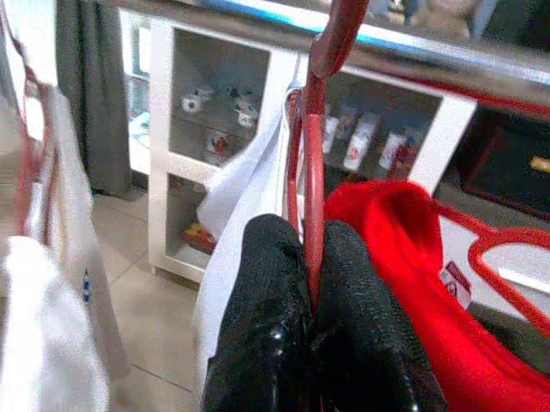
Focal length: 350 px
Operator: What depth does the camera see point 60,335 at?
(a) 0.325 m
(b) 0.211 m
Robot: b
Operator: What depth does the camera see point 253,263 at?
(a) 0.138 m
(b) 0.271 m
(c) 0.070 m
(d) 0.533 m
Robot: c
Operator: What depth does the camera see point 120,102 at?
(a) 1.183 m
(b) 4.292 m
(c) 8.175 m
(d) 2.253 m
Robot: a
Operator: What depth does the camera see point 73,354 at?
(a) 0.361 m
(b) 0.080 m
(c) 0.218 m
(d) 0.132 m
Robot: c
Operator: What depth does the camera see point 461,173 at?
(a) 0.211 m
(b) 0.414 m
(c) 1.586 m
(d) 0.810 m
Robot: d
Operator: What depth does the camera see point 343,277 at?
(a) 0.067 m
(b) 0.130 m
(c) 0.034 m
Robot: a
